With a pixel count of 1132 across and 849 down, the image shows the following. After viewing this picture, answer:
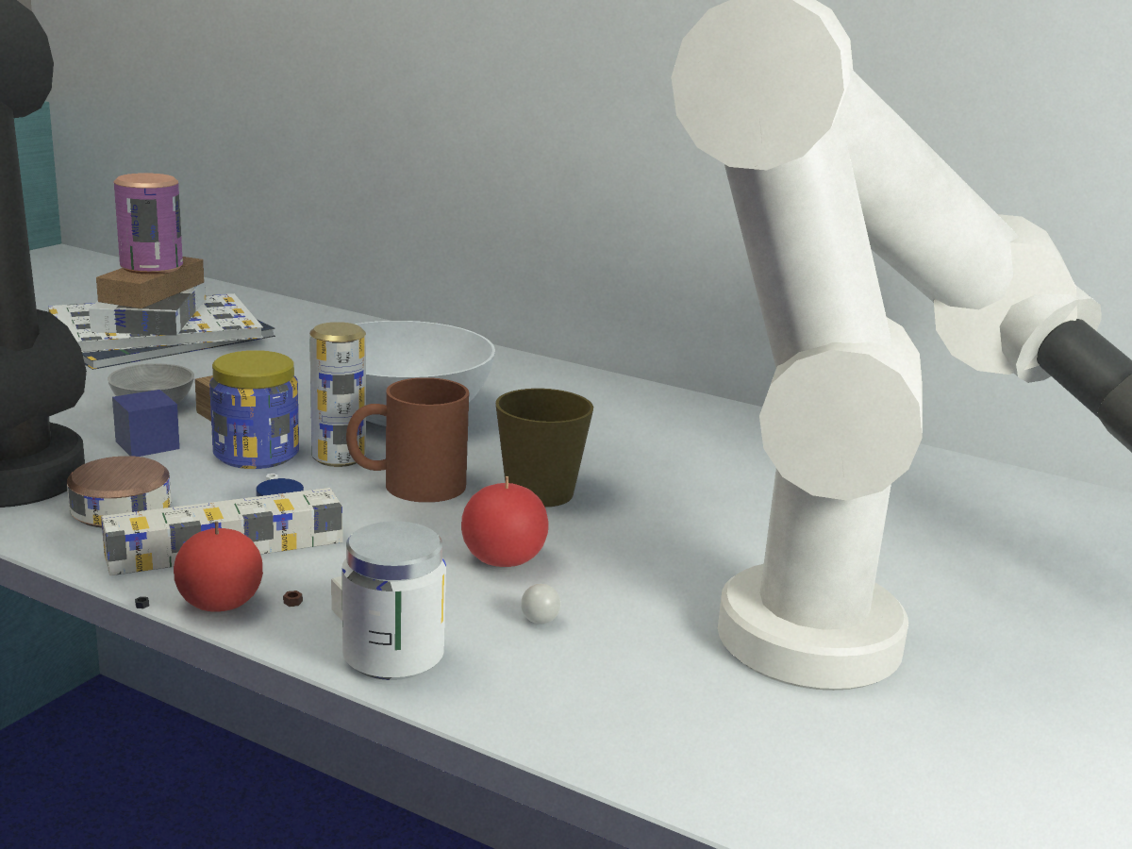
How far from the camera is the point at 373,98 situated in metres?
1.600

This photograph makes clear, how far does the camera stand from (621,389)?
1.484 m

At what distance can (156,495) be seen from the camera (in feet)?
3.550

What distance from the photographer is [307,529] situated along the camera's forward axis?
3.455 ft

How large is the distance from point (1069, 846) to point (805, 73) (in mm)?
497

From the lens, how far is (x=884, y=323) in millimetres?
855

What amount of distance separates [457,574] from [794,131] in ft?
1.506

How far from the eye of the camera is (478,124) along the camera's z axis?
153.4 cm

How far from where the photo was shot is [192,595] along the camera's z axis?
36.49 inches

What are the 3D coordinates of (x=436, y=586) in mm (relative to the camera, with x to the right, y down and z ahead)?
(-90, 112, 867)

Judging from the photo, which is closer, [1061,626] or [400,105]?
[1061,626]

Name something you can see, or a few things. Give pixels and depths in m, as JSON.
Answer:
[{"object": "box", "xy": [252, 517], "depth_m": 1.028}]

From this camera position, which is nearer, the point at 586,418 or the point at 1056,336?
the point at 1056,336

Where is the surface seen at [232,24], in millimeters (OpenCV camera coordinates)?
(-448, -537, 1678)

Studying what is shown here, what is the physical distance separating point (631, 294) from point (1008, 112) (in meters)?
0.471

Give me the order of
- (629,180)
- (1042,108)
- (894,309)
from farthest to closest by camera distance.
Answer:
(629,180) → (894,309) → (1042,108)

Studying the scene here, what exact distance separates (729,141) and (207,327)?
0.917m

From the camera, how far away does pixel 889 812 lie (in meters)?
0.775
